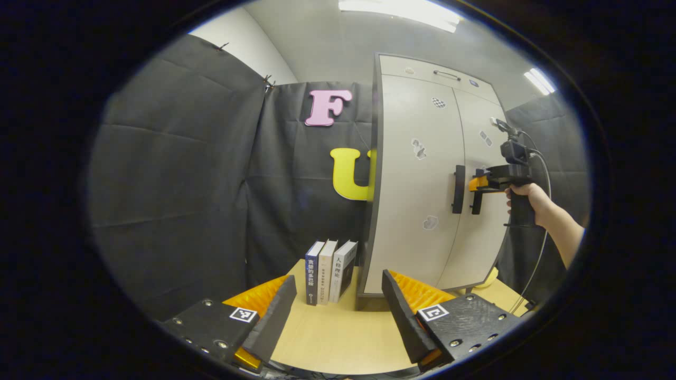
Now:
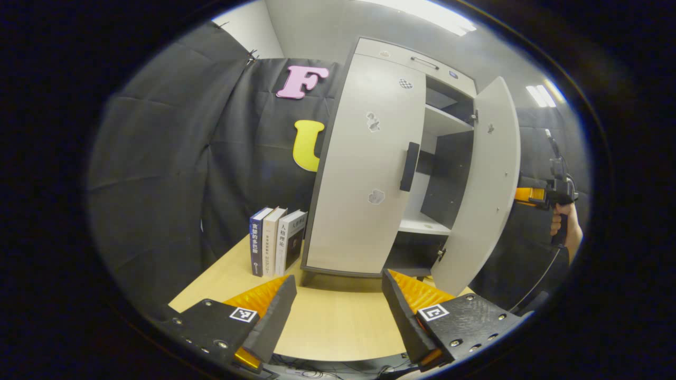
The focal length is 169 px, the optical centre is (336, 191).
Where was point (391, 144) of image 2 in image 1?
[438, 168]
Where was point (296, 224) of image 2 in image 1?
[349, 255]
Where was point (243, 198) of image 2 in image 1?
[288, 233]
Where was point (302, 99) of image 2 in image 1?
[332, 126]
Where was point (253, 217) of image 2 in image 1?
[308, 253]
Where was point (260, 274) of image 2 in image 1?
[314, 303]
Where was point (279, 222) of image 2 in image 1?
[334, 255]
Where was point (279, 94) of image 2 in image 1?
[307, 122]
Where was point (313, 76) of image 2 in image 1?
[338, 100]
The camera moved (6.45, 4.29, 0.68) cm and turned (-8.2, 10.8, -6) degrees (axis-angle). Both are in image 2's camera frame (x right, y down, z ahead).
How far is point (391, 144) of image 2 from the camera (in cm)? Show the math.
Same point in image 1: (438, 168)
Lens distortion: too large to triangulate
Depth ~ 45.5 cm
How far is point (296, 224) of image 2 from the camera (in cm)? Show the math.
Same point in image 1: (349, 255)
Lens distortion: too large to triangulate
Depth ~ 63.4 cm
